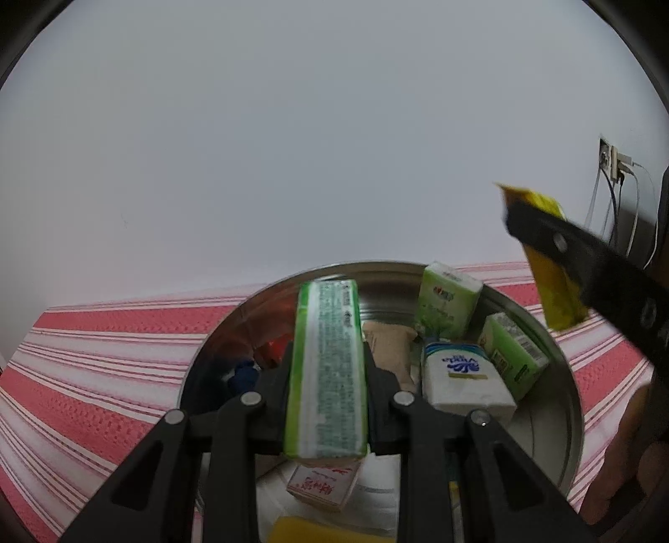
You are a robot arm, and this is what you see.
* **the spot at [339, 396] z-depth:** 0.080 m
* **greater camera distance (the spot at [256, 411], the spot at [243, 209]):** the spot at [243, 209]
* **the spot at [389, 404] z-depth:** 0.076 m
* **distance between the spot at [376, 83] and the spot at [243, 209]:** 0.227 m
* **the spot at [376, 83] depth (from camera):** 0.225 m
